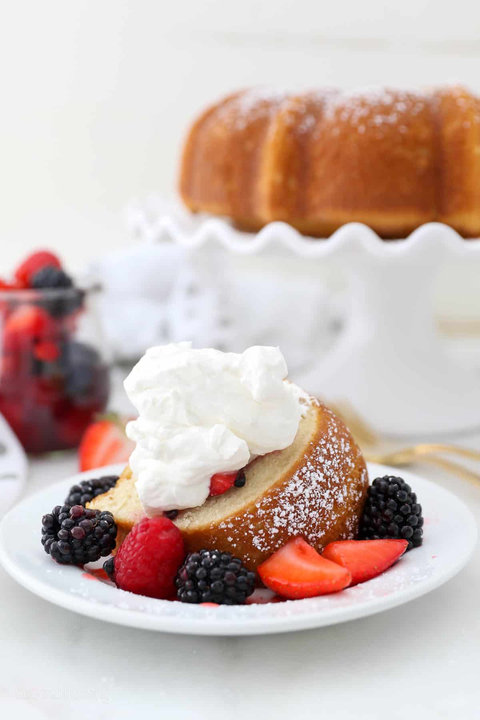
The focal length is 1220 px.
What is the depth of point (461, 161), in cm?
57.3
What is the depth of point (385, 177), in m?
0.569
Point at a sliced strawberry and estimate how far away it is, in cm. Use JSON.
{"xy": [302, 572], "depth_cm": 40.3}
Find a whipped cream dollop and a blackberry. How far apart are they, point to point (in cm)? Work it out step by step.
Whipped cream dollop: at (204, 418), depth ≈ 43.3 cm
Blackberry: at (214, 579), depth ≈ 39.9 cm
Difference in the image plane ≈ 5.1 cm
Depth difference = 43.3 − 39.9 = 3.4 cm
Straight-line distance = √(difference in the image plane² + depth difference²) = √(5.1² + 3.4²) = 6.1 cm
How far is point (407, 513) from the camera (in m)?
0.439
